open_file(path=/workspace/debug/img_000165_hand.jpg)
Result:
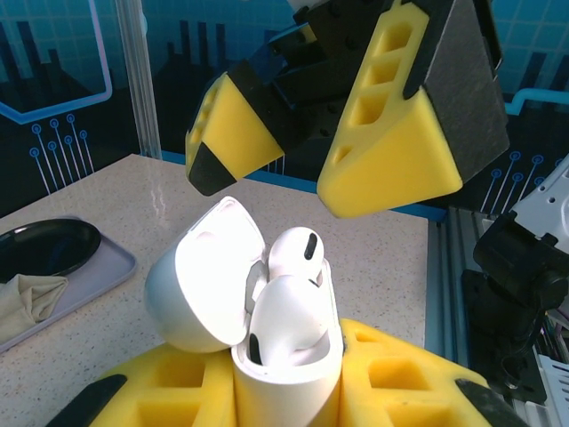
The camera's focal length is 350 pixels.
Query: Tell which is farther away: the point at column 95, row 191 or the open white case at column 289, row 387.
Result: The point at column 95, row 191.
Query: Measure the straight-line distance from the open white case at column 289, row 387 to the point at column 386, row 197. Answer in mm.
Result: Roughly 61mm.
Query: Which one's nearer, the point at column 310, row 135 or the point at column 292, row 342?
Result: The point at column 292, row 342.
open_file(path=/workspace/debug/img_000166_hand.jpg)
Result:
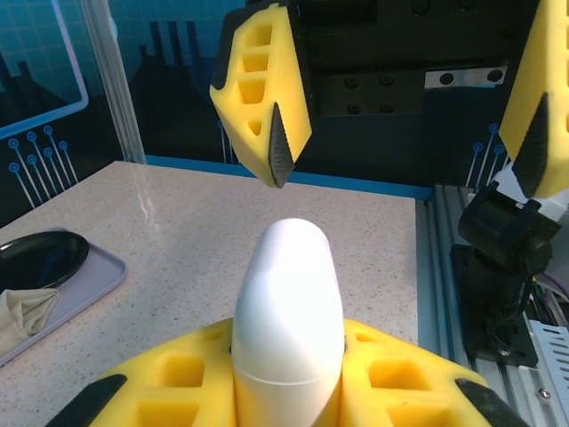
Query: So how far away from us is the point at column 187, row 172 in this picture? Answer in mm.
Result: Roughly 785mm.
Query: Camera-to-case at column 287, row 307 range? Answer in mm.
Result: Roughly 59mm.
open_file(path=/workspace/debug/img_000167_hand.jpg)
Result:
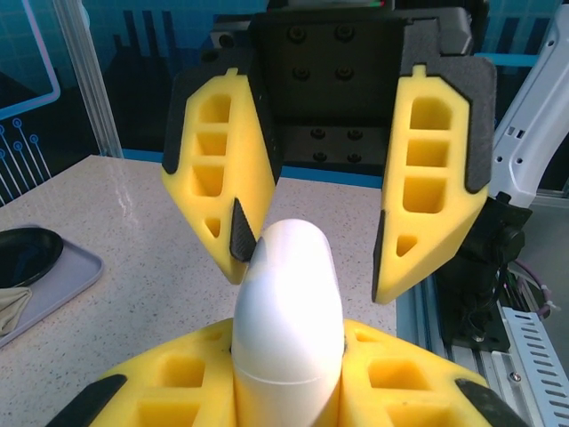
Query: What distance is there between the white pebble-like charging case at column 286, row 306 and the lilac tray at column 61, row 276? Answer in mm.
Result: Roughly 523mm.
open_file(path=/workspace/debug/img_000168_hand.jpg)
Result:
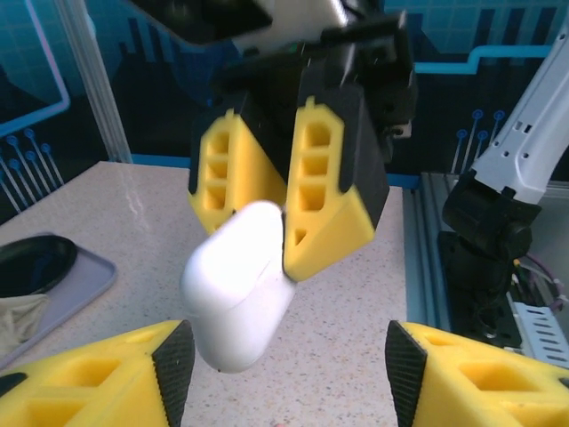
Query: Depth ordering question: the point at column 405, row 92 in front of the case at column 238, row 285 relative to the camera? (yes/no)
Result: No.
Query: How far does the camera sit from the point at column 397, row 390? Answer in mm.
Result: Roughly 82mm.
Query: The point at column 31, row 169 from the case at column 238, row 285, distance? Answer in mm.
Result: Roughly 763mm.
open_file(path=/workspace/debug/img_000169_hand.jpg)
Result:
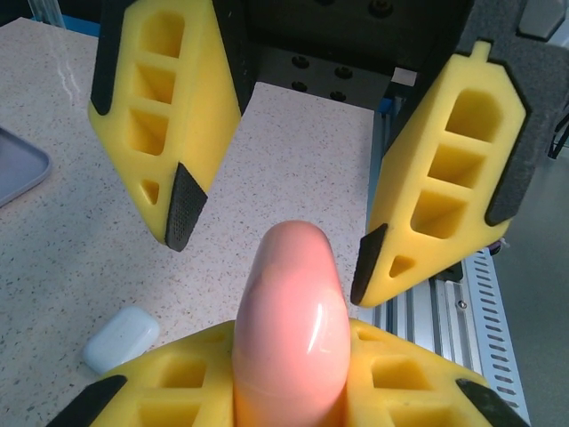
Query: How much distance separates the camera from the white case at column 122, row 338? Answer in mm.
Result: Roughly 294mm.
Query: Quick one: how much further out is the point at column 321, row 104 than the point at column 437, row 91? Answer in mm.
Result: Roughly 547mm.
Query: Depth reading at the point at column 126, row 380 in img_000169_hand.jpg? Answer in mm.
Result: Roughly 61mm.
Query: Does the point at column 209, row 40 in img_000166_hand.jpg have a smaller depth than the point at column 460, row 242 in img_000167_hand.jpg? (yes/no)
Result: No.
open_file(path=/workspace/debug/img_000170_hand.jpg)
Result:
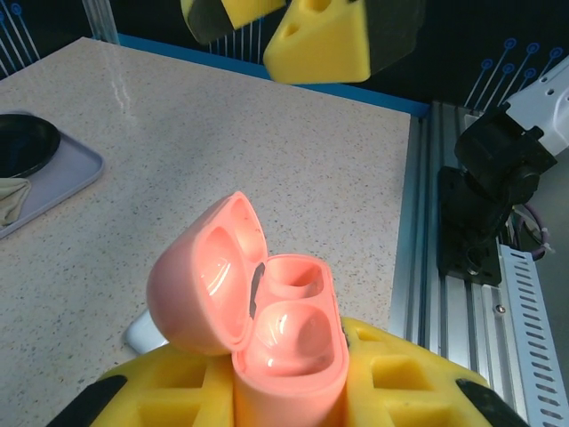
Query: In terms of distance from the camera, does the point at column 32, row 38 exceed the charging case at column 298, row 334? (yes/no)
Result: Yes.
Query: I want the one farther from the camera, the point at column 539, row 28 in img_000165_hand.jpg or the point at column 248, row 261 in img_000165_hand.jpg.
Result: The point at column 539, row 28 in img_000165_hand.jpg.
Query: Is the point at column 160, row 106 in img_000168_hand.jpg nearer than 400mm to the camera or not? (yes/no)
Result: No.
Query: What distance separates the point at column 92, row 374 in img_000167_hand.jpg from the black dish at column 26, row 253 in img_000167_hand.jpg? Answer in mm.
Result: Roughly 251mm.
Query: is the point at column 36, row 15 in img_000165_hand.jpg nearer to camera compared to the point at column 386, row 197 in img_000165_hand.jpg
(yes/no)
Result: No.
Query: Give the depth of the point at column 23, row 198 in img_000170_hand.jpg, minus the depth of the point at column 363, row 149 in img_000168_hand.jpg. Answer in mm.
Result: 291mm.
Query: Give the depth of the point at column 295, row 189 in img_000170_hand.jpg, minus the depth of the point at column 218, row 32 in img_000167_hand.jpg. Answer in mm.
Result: 349mm.
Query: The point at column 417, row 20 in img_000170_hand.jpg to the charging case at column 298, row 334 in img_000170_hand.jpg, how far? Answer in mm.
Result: Roughly 131mm.
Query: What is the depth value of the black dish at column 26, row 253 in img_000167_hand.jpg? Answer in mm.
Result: Roughly 499mm.
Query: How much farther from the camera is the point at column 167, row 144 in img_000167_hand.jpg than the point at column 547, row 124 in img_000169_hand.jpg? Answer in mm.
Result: 35mm.
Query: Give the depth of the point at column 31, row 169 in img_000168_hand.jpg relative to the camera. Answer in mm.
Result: Roughly 675mm.
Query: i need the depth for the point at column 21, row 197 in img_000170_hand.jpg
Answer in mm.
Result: Roughly 413mm.
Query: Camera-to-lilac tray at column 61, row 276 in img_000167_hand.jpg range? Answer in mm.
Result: Roughly 475mm.
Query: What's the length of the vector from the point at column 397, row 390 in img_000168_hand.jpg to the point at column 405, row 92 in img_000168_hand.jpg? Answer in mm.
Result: Roughly 114mm.
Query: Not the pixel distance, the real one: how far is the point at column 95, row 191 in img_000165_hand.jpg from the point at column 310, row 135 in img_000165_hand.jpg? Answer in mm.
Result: Roughly 612mm.
